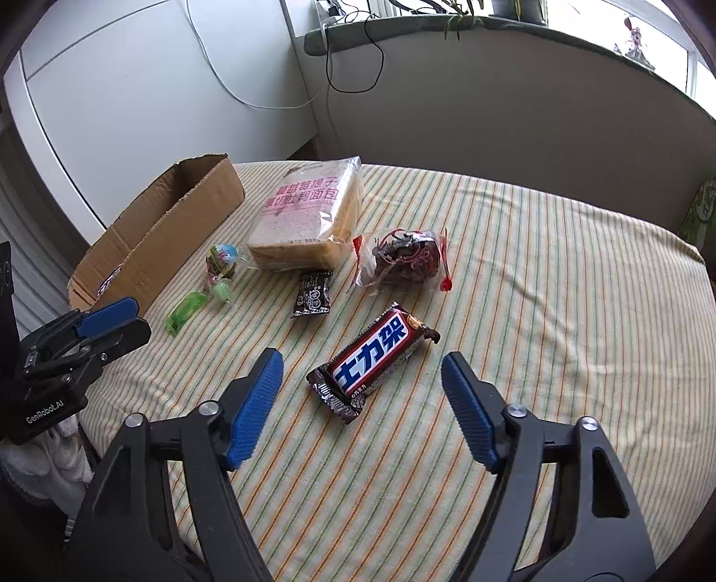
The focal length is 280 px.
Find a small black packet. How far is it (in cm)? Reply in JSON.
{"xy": [312, 300], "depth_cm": 19.3}
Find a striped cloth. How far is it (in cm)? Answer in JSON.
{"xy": [573, 305], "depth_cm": 15.7}
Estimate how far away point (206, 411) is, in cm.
6.7
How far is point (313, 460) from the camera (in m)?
0.132
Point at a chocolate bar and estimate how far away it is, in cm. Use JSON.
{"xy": [354, 374], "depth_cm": 14.6}
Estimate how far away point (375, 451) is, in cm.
13.1
